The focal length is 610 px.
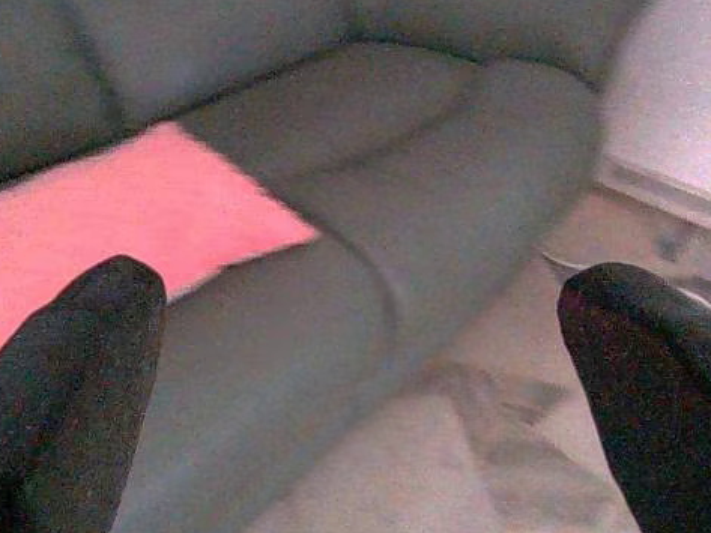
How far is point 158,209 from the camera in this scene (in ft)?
1.831

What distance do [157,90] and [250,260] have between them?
1.434ft

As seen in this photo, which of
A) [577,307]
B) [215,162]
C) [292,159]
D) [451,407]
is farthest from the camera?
[451,407]

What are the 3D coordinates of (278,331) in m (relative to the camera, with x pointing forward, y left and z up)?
(0.587, 0.074, -0.062)

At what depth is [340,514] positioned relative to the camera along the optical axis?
0.870 m

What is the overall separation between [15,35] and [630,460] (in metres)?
0.920

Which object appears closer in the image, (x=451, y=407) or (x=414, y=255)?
(x=414, y=255)

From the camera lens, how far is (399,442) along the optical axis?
960 mm

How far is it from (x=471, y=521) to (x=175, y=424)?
533mm

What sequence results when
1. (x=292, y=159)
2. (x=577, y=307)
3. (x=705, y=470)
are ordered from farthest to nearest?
(x=292, y=159), (x=577, y=307), (x=705, y=470)

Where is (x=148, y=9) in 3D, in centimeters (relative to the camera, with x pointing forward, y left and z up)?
(88.5, 31.1, 38.6)

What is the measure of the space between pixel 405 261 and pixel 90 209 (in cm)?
34.1

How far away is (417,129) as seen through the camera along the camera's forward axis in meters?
0.876

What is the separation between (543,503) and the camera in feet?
2.970

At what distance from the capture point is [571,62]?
37.46 inches

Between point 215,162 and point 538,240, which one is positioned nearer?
point 215,162

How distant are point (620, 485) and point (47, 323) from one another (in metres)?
0.079

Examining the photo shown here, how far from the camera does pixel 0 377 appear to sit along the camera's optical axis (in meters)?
0.063

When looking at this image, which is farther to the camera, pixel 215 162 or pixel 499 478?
pixel 499 478

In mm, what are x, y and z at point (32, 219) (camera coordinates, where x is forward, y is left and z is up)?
(523, 287, 41)

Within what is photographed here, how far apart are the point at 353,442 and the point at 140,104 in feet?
2.003

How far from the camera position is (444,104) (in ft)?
3.080

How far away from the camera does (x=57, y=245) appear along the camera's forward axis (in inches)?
19.87
